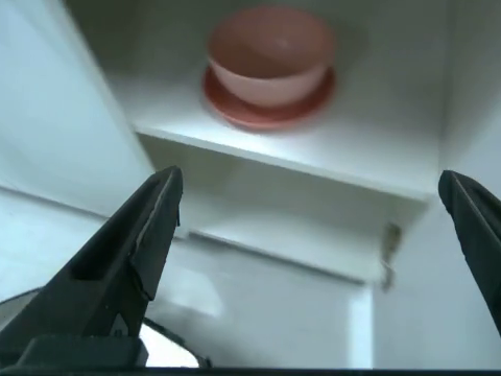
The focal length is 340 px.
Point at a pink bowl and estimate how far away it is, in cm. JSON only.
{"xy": [271, 43], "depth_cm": 44.6}
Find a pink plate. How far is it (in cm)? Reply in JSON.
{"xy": [251, 116], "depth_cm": 41.1}
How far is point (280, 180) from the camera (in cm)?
70.1
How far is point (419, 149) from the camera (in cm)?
40.9
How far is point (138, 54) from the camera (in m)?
0.50
